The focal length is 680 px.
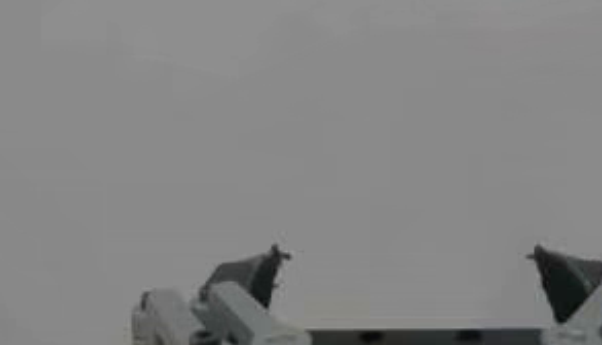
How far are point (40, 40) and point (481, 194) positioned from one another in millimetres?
432

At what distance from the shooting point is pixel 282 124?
2.085ft

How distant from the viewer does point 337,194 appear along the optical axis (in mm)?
639

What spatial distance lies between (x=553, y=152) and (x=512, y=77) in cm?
8.7

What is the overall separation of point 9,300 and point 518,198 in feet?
1.54

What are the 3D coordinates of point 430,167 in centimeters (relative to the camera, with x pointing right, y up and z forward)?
(12.6, 0.5, 64.7)

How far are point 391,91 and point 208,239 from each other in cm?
21.8

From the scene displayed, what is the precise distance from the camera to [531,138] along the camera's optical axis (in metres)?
0.66

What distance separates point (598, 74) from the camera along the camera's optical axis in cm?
66.9

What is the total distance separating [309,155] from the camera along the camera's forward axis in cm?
63.6

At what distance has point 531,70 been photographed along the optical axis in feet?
2.17

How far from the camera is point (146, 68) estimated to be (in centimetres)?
62.7

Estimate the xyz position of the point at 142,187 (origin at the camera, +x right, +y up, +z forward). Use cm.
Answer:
(-13.9, -1.2, 62.3)

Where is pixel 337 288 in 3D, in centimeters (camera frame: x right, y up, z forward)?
(3.6, -10.6, 63.7)

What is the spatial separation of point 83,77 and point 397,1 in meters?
0.30

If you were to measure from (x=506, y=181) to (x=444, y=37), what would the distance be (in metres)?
0.15

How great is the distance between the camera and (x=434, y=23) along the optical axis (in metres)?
0.65

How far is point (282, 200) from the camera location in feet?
2.08
